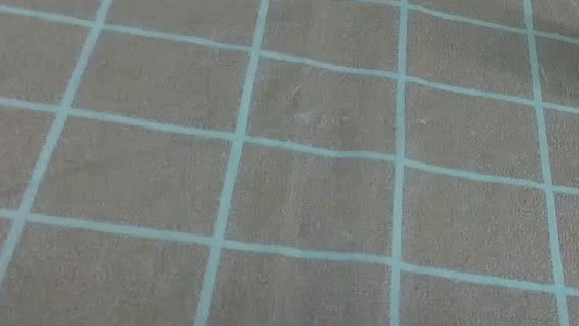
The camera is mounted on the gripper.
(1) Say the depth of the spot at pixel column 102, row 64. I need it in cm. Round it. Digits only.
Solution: 29
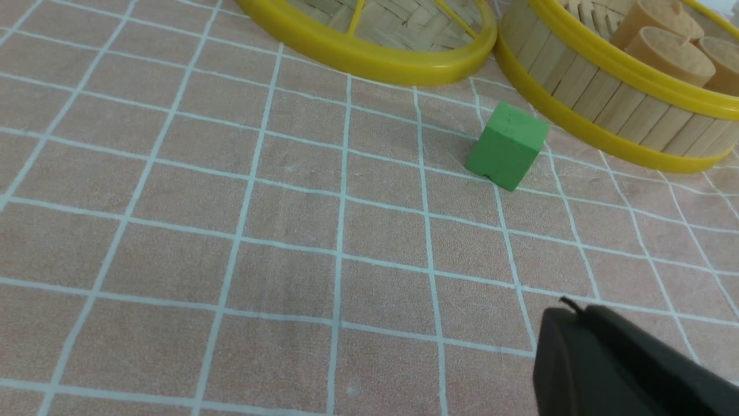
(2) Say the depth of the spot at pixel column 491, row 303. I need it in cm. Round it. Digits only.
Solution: 26
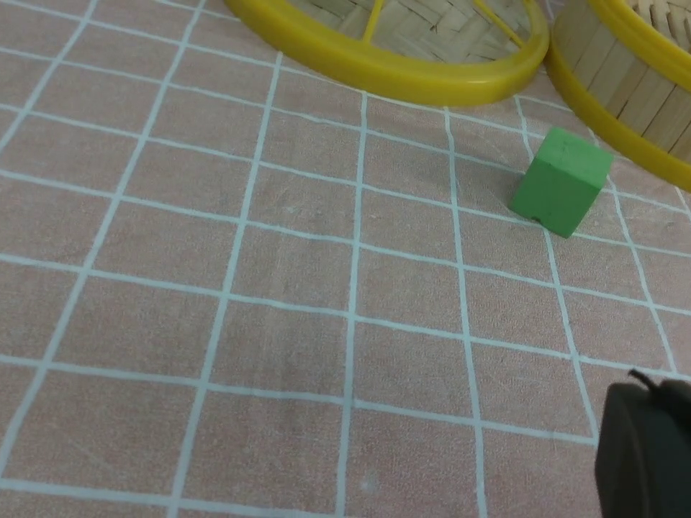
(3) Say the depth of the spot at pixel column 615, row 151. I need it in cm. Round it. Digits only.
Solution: 38
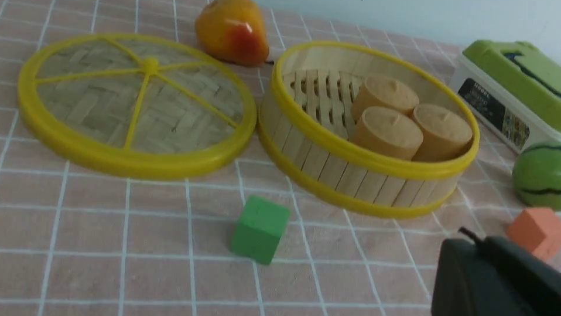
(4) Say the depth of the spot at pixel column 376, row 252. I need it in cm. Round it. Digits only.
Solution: 45
